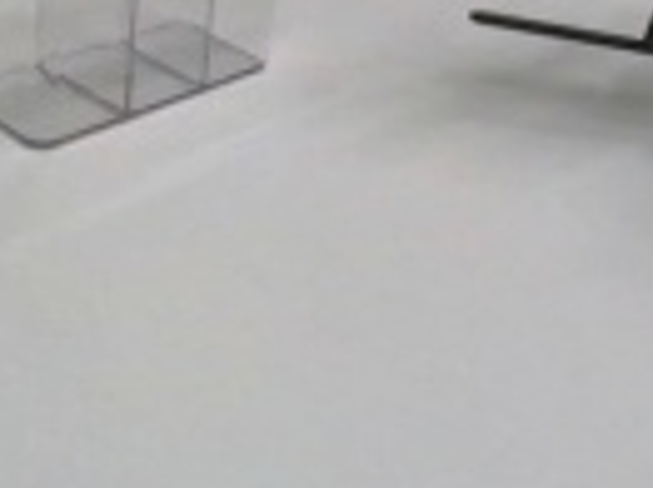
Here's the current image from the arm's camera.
please estimate depth for the point at column 575, row 176
About 42.7 cm
Depth reading at the point at column 301, row 191?
About 38.9 cm
Which has more distance from the camera: the point at column 201, row 22 or the pen located at column 570, row 27?
The pen located at column 570, row 27
The point at column 102, row 311 further away than the point at column 321, row 97? (yes/no)
No
Depth reading at the point at column 346, row 336?
About 32.6 cm
What's the spatial distance between the point at column 142, row 366 and the pen located at column 570, row 27?
About 32.8 cm
